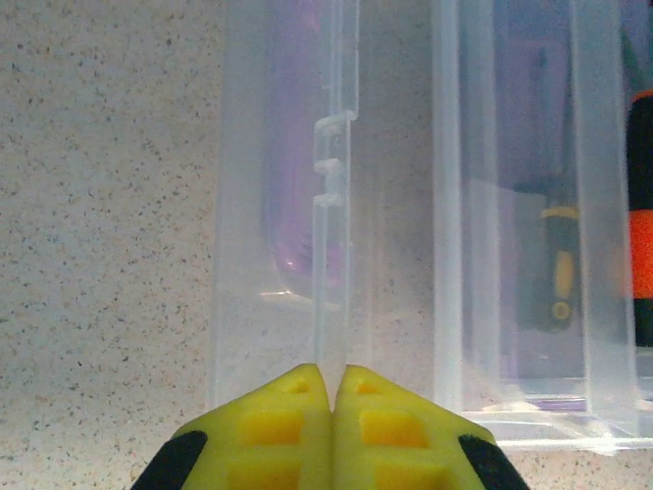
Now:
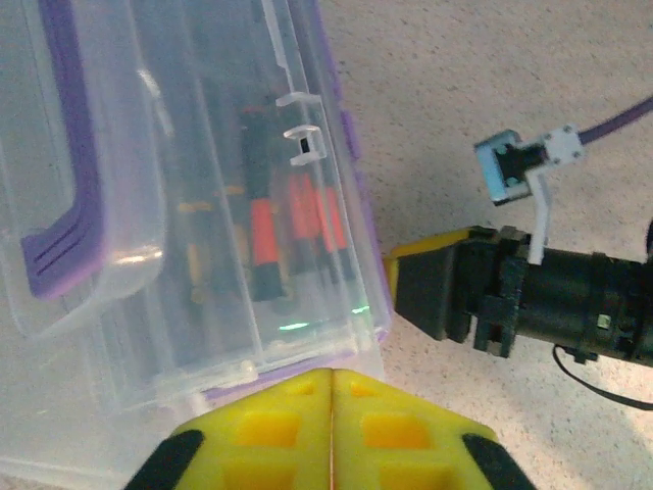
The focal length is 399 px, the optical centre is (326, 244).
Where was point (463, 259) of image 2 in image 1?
moved
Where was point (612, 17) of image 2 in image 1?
out of view
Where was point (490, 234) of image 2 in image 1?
out of view
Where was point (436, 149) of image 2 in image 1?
out of view
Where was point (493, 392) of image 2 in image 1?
out of view
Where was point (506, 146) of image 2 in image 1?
moved
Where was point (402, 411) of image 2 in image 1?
on the gripper
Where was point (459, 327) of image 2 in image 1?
out of view
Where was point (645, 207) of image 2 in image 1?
out of view
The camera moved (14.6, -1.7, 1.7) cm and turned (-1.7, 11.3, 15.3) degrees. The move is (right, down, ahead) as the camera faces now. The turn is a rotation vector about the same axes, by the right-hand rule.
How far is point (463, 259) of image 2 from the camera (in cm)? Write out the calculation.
Match in image 1: it moved, so can't triangulate
Estimated depth ≈ 23.2 cm
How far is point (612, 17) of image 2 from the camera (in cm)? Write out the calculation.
Match in image 1: out of view, so can't triangulate
Estimated depth ≈ 43.5 cm
